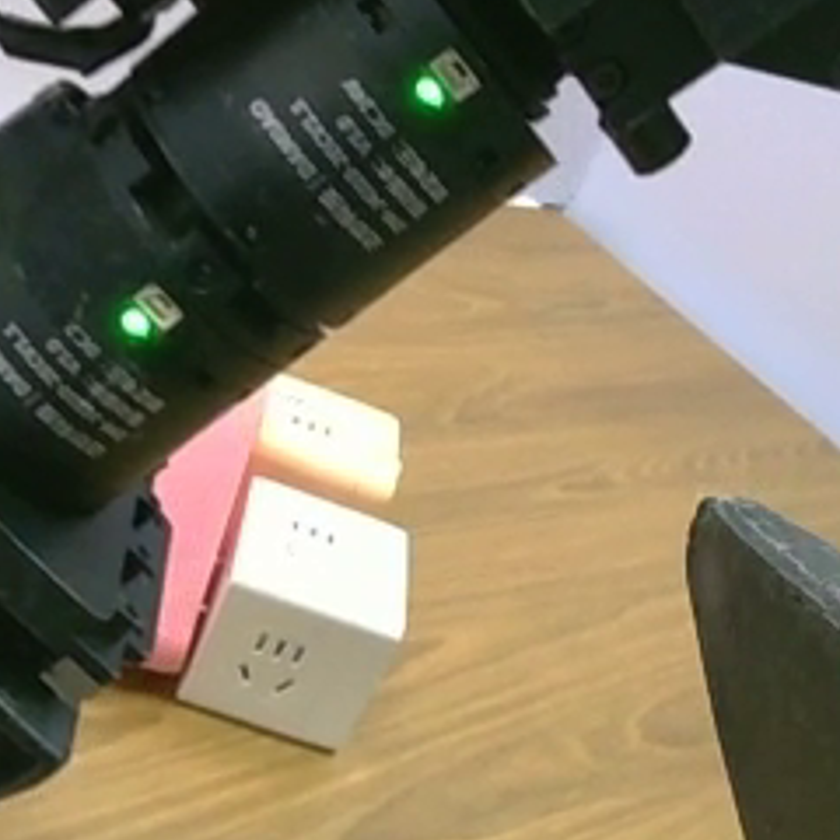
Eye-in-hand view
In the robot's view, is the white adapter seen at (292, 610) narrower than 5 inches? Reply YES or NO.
YES
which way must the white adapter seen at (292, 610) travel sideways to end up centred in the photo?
right
